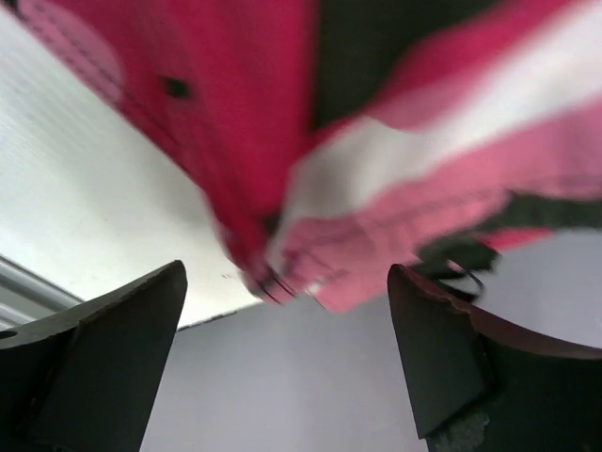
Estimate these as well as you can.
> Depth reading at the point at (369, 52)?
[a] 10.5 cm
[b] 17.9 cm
a
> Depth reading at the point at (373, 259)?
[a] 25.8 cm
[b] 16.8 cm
b
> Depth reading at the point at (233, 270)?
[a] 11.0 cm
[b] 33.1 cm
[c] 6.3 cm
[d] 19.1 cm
d
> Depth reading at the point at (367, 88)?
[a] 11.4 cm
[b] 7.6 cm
a
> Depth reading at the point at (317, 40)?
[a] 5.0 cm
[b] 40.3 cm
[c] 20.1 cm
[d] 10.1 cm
d
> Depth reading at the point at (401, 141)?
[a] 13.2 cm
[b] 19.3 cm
a
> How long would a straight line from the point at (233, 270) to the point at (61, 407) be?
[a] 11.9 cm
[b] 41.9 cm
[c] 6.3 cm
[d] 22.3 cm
a
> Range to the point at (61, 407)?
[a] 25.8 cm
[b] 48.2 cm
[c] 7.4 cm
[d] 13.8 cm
c
